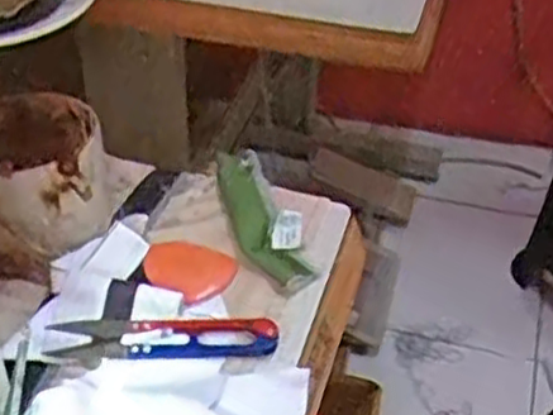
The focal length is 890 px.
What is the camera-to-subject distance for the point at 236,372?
0.453 meters

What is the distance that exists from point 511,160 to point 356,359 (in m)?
0.703

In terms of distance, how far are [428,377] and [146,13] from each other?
83.3 cm

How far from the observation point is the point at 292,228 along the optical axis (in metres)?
0.549

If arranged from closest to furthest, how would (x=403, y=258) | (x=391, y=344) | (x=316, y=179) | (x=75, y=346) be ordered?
(x=75, y=346)
(x=391, y=344)
(x=403, y=258)
(x=316, y=179)

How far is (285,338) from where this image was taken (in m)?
0.475

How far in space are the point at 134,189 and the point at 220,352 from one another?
168 mm

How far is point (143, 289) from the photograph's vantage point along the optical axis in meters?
0.479

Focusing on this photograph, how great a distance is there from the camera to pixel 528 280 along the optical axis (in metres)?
1.687

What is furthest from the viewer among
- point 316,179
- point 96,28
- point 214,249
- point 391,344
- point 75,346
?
point 316,179

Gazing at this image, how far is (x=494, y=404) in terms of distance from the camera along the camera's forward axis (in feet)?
4.699

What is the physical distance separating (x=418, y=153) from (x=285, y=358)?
152.9 centimetres

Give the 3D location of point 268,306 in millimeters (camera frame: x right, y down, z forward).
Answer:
(-4, 56, 499)

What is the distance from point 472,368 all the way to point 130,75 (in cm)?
80.4

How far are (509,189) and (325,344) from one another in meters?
1.492

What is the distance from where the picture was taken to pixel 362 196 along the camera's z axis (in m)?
1.882

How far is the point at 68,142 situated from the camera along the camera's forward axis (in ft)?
1.807

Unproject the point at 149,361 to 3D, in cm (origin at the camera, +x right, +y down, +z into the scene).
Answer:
(-6.4, 7.8, 45.2)

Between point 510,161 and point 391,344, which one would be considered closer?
point 391,344

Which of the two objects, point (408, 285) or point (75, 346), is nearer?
point (75, 346)

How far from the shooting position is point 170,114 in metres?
1.061

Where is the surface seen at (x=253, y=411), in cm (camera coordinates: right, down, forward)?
(-1.1, 10.1, 43.8)
